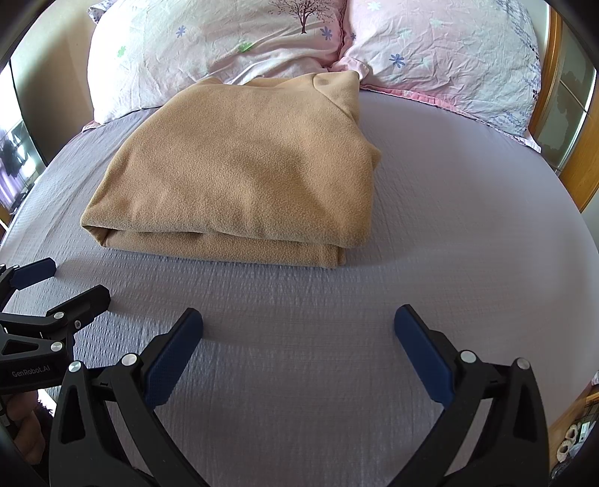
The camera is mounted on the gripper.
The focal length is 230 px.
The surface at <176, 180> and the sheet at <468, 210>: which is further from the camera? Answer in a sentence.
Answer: Depth comparison of the surface at <176, 180> and the sheet at <468, 210>: the farther is the sheet at <468, 210>.
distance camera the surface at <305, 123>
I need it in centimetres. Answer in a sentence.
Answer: Seen from the camera, the surface at <305, 123> lies at a depth of 17.0 centimetres.
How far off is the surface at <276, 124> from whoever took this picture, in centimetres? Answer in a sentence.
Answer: The distance from the camera to the surface at <276, 124> is 17.1 centimetres.
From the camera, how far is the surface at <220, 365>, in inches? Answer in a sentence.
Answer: The surface at <220, 365> appears at a camera distance of 4.6 inches.
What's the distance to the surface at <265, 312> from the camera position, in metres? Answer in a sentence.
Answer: The surface at <265, 312> is at a depth of 0.134 metres.
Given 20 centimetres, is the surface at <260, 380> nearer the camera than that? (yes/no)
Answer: yes
